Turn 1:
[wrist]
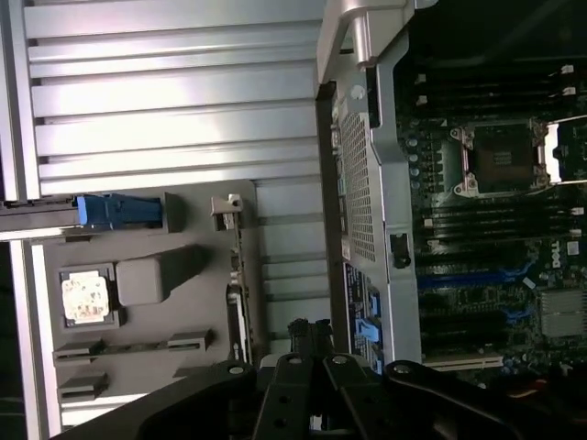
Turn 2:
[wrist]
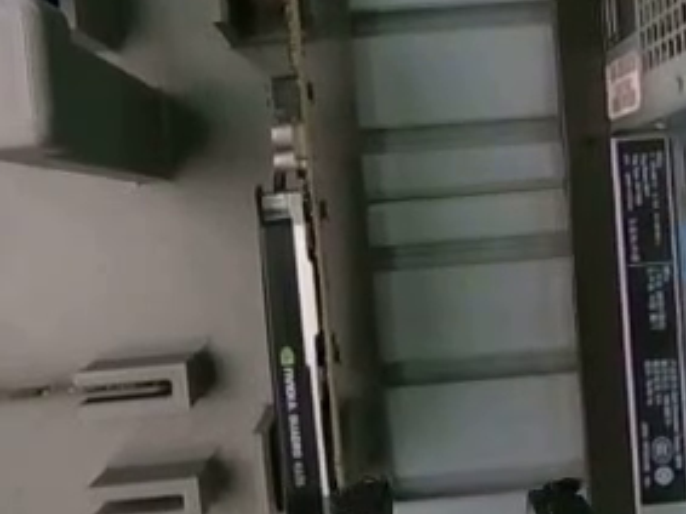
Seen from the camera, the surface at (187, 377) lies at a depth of 30.1 centimeters.
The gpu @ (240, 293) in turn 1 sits 29.5 centimeters from the camera.
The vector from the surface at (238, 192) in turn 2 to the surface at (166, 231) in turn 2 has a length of 2.7 centimeters.
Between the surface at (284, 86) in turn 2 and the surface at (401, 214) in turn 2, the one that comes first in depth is the surface at (284, 86) in turn 2.
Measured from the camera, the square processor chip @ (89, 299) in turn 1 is 34.6 centimeters away.
